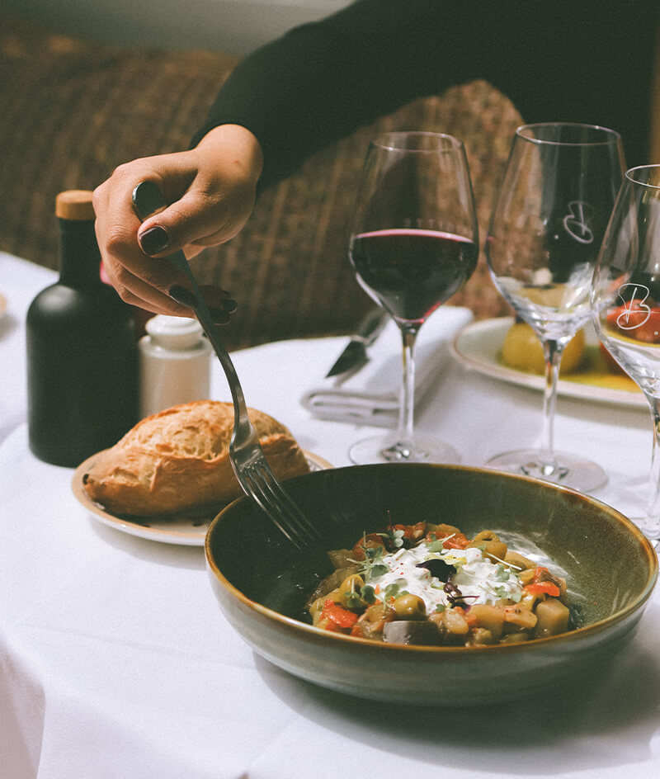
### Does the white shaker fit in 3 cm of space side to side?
No.

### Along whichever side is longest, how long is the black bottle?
16.8 cm.

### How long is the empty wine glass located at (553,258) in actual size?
20.9 cm.

